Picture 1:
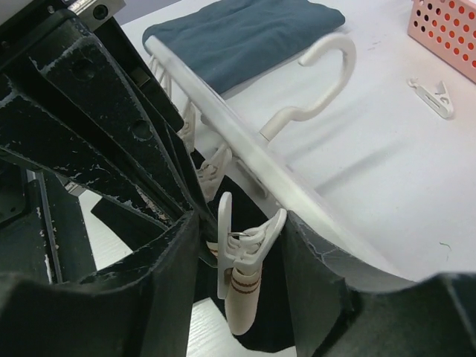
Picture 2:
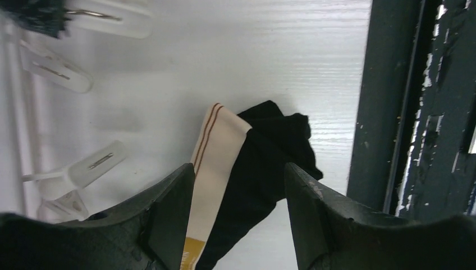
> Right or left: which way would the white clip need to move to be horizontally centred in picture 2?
Right
